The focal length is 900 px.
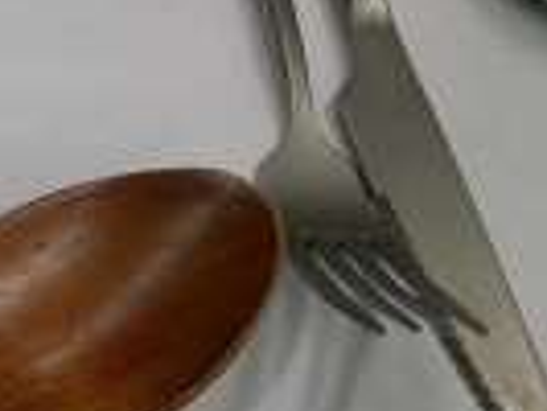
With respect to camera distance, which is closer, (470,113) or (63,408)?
(63,408)

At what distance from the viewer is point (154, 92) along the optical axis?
18.3 cm

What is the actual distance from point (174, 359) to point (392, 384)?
41mm

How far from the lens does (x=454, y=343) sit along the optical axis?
16.1 centimetres

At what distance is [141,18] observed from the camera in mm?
197

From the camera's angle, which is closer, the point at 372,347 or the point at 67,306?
the point at 67,306

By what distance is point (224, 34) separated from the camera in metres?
0.200

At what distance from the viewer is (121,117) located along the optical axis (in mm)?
177

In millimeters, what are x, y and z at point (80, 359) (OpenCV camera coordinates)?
(-29, 23, 133)

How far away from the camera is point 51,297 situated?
137 millimetres

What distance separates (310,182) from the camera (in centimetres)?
17.5

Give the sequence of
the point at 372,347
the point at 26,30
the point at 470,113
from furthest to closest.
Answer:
the point at 470,113 > the point at 26,30 > the point at 372,347

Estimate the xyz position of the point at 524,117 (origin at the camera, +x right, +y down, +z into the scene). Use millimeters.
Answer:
(55, -20, 208)

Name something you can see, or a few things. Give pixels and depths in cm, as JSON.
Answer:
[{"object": "wooden spoon", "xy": [76, 318], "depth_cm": 13.7}]

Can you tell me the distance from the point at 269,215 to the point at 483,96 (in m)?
0.083

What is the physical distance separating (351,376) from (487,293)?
0.032 m

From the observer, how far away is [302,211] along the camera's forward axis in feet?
0.557

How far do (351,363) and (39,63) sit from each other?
8.6cm
